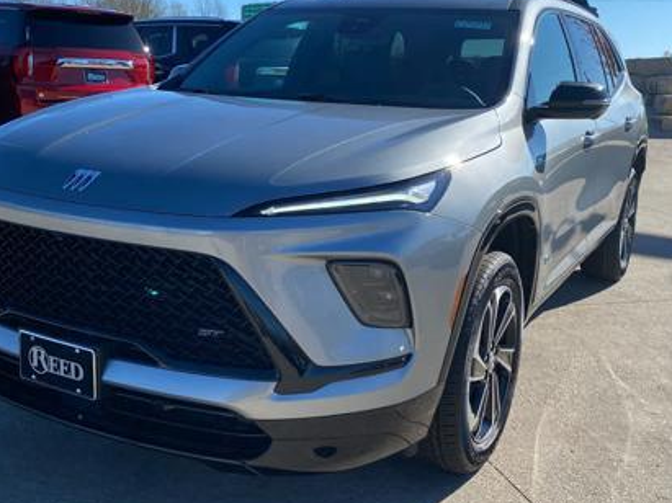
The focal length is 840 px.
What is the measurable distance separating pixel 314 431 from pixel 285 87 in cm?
189

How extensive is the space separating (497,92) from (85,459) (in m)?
2.21

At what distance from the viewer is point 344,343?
7.90 feet

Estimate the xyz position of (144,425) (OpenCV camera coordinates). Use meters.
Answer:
(-0.57, 0.52, 2.49)

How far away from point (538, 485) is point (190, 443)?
4.77 ft

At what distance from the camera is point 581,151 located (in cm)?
423

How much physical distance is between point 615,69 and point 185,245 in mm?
4303

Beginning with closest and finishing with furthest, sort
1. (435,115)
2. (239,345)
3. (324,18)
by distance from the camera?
(239,345) < (435,115) < (324,18)

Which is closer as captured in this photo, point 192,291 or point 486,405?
point 192,291

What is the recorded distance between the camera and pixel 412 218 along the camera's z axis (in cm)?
254

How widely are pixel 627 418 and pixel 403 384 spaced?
1768mm

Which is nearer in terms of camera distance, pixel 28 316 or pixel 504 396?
pixel 28 316

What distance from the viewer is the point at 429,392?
2.64m

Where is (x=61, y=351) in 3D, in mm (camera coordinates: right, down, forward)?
(-841, 308, 2526)

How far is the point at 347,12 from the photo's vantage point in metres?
4.21

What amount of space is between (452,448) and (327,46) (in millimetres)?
2042

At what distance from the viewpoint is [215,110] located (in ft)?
10.8

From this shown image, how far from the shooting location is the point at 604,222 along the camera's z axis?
17.1ft

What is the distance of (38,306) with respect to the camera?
2663 mm

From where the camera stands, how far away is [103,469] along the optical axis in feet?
10.2

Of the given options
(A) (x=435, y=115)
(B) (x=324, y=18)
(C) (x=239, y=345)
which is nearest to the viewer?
(C) (x=239, y=345)

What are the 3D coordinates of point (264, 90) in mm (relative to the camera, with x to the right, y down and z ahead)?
(-330, -739, 3808)
